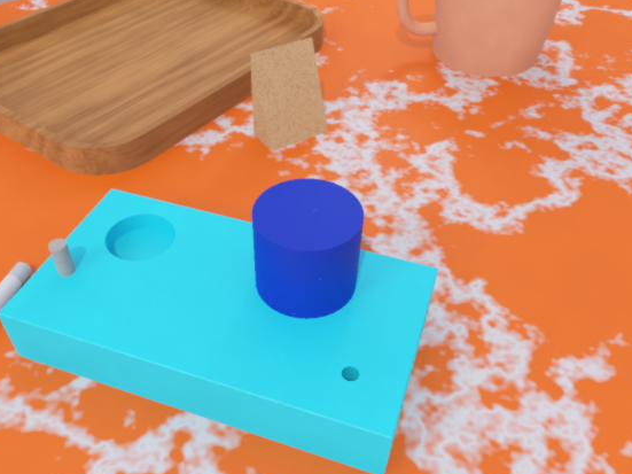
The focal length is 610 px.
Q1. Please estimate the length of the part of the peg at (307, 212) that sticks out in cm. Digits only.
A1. 4.1

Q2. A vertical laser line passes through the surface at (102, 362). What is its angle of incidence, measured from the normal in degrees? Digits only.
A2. 90

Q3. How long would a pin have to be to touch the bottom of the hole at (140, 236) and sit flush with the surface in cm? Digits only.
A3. 0.9

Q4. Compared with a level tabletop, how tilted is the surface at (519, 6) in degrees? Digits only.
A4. 88

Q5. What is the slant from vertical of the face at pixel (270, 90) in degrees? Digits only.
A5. 22

